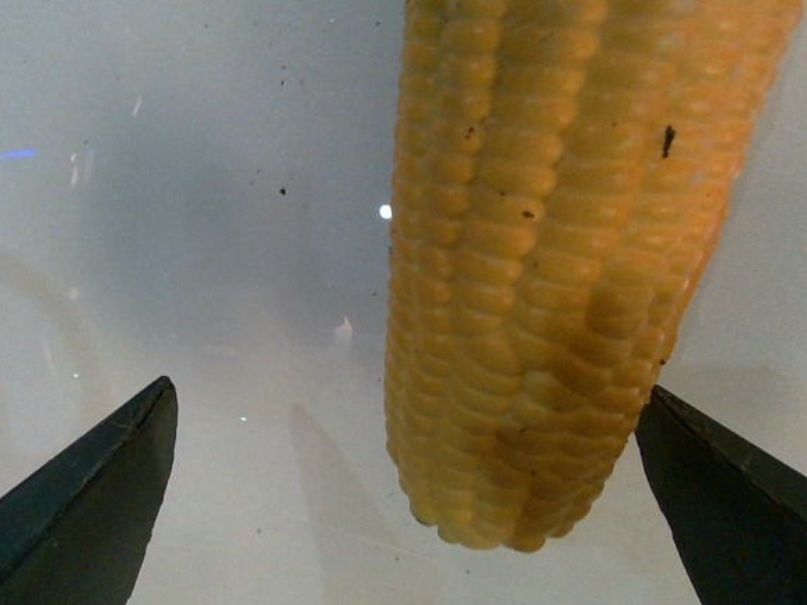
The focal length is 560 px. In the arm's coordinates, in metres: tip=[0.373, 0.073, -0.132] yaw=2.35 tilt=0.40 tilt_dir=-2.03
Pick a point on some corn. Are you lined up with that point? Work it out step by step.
Corn: at (588, 74)
Where the gripper would land: (403, 400)
Offset right in the image ≈ 0.019 m
Offset up in the image ≈ 0.050 m
Image right, in the arm's axes = (cos(yaw), sin(yaw)) = (cos(2.35), sin(2.35)) = (-0.703, 0.711)
Image up, in the arm's axes = (-sin(yaw), cos(yaw)) = (-0.711, -0.703)
Move = offset right × image right + offset up × image up = 0.019 × (-0.703, 0.711) + 0.050 × (-0.711, -0.703) = (-0.049, -0.022) m
Goal = tip + move = (0.373, 0.073) + (-0.049, -0.022) = (0.324, 0.051) m
Distance to move = √((-0.049)² + (-0.022)²) = 0.054 m
Lined up (within 0.02 m)? 0.054 ≥ 0.02, so no
